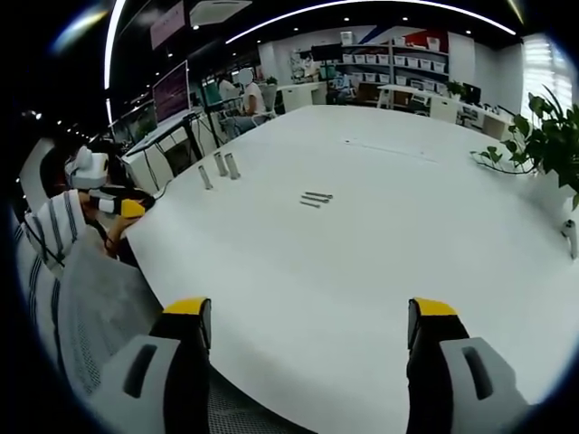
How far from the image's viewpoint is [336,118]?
2.394ft

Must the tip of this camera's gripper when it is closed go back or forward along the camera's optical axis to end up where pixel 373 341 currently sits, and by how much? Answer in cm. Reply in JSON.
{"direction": "forward", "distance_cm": 3.1}

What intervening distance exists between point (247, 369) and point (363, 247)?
0.209m

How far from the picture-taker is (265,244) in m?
0.277

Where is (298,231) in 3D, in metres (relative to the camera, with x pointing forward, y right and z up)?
(0.286, -0.001, -0.019)

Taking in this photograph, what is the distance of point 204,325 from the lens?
2.52 inches

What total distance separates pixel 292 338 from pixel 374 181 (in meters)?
0.311

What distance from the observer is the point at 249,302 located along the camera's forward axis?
0.692 ft

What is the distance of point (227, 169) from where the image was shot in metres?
0.492

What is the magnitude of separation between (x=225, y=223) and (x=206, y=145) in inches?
77.79

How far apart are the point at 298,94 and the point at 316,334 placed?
3.495 m

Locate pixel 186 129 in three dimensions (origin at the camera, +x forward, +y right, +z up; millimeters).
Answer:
(767, -570, 452)

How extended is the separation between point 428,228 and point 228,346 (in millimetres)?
318

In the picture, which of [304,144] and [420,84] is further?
[420,84]

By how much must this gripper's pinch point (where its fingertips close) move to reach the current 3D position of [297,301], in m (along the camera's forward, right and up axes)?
(0.080, -0.007, -0.033)

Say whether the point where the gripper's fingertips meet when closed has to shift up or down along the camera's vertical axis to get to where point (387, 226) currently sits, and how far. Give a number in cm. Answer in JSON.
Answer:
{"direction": "up", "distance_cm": 5.1}

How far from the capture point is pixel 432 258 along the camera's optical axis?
0.690 feet

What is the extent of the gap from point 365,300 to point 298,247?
4.60 inches

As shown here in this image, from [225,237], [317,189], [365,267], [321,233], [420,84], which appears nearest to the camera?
[365,267]

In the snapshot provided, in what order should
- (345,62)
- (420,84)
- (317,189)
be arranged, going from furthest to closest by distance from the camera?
(345,62) > (420,84) > (317,189)

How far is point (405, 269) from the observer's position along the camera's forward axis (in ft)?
0.684

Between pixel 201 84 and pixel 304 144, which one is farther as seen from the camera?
pixel 201 84

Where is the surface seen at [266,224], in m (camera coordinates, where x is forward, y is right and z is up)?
(0.308, -0.054, -0.009)

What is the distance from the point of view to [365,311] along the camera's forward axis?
0.600 feet

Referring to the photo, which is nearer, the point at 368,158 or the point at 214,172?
the point at 368,158

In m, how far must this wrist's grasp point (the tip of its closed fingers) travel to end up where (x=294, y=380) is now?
0.097

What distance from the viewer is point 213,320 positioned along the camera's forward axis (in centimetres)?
19.5
